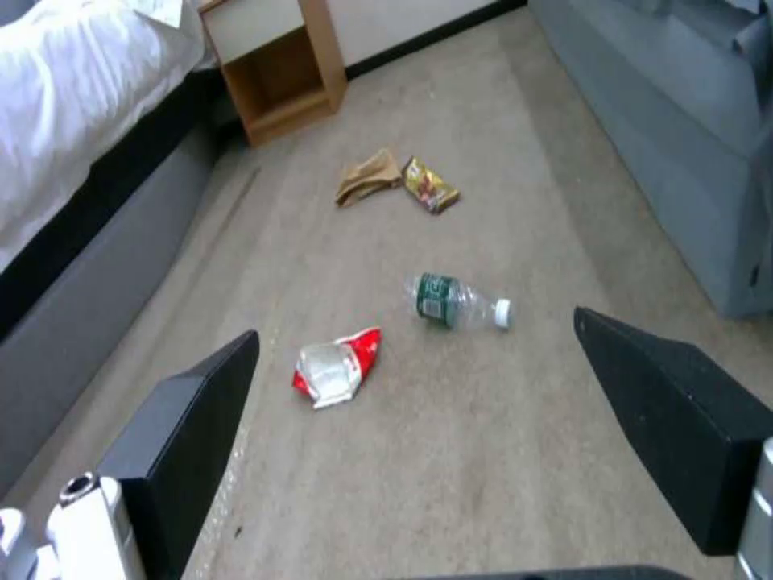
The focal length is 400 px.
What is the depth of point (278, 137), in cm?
170.9
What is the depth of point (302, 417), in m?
0.662
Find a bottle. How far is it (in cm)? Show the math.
Position in the image: (456, 300)
Opposite edges: (406, 285), (510, 325)
Size in pixels = √((510 − 406)² + (325 − 285)²) = 111 px
Actual size ≈ 17.6 cm
Distance from the camera = focal length × actual size ÷ size in pixels = 400 × 17.6 ÷ 111 = 63.4 cm
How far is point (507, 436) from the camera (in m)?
0.515
